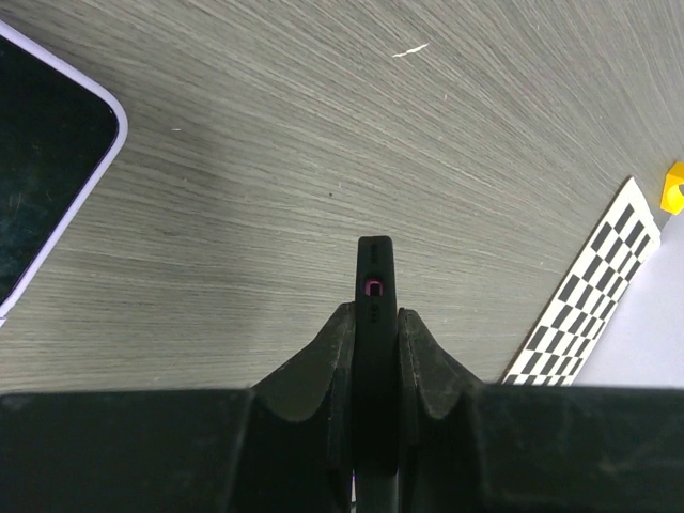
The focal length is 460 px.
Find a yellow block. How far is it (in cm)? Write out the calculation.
Position in the image: (673, 200)
Opposite edges: (670, 212), (683, 162)
Size in the image = sqrt((683 - 670)^2 + (212 - 162)^2) = 52 px
Physical size ≈ 7.4 cm
Depth = focal length * physical size / size in the image = 460 * 7.4 / 52 = 65.5 cm
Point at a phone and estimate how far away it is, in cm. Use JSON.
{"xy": [28, 123], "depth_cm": 14.3}
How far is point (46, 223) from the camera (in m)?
0.159
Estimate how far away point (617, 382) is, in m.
0.799
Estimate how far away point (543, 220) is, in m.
0.441
